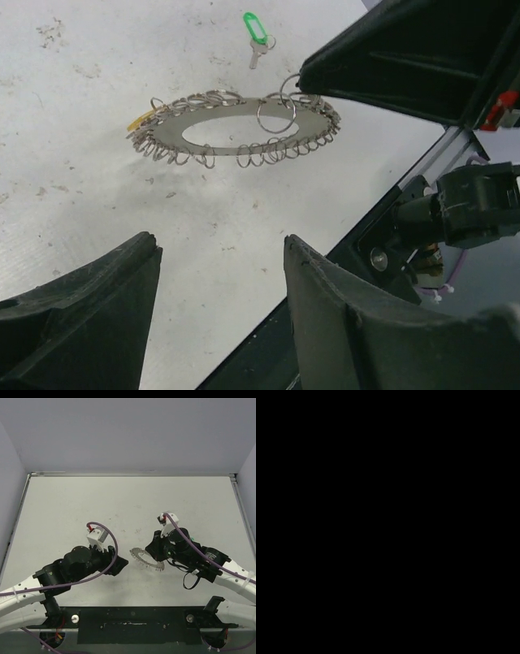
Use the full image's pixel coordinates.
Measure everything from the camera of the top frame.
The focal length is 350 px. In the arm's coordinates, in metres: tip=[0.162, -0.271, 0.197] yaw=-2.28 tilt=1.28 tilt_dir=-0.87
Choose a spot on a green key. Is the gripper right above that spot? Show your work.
Green key: pixel (256, 27)
Going straight down, the gripper lands at: (124, 283)
Error right in the image ~ 0.130 m
Error up in the image ~ 0.340 m
Image right, in the arm's axes = (cos(yaw), sin(yaw)) = (cos(-2.28), sin(-2.28)) = (-0.651, -0.759)
Image up, in the arm's axes = (-sin(yaw), cos(yaw)) = (0.759, -0.651)
Move = error right * image right + error up * image up = 0.130 * (-0.651, -0.759) + 0.340 * (0.759, -0.651) = (0.173, -0.320) m
Target = tip + move = (0.162, -0.271) + (0.173, -0.320) = (0.335, -0.591) m
Length of the move = sqrt(0.173**2 + (-0.320)**2) = 0.364 m
Lined up (within 0.02 m)? 0.364 >= 0.02, so no
